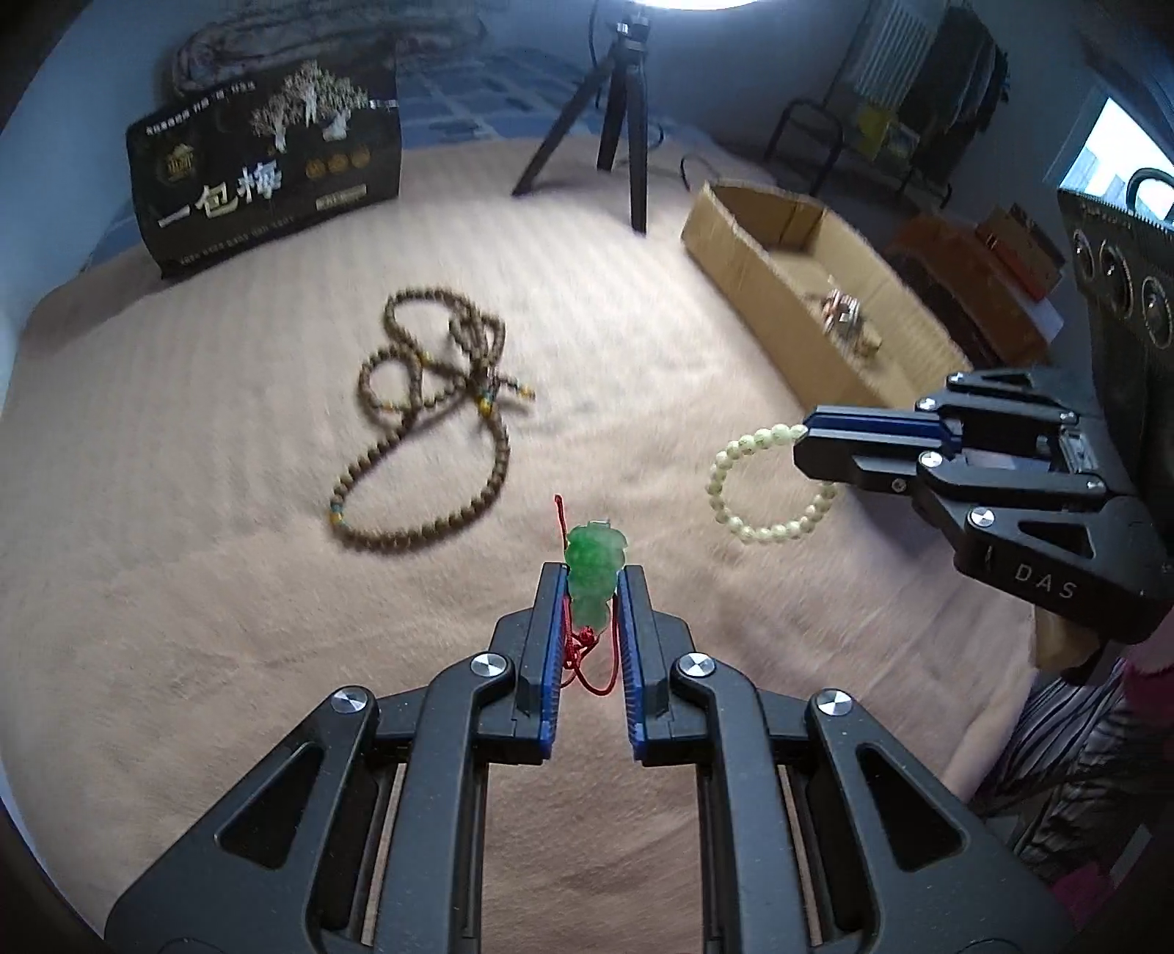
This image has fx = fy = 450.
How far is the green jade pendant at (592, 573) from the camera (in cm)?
12.4
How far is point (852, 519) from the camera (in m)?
0.24
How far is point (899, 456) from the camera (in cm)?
11.8
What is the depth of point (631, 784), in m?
0.15
